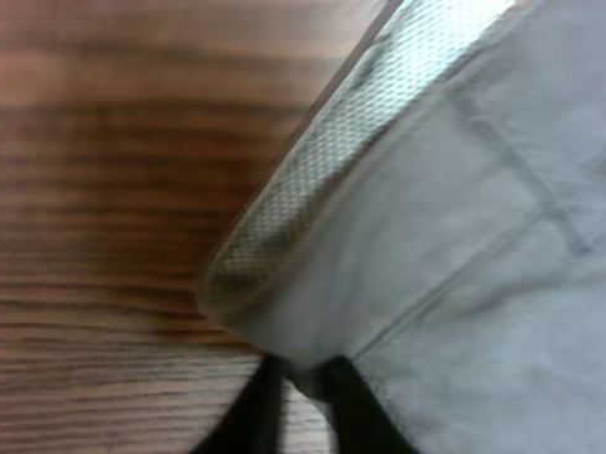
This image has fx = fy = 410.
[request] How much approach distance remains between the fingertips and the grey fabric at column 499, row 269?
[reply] 0.021 m
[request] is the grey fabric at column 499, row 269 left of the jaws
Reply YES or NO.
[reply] NO
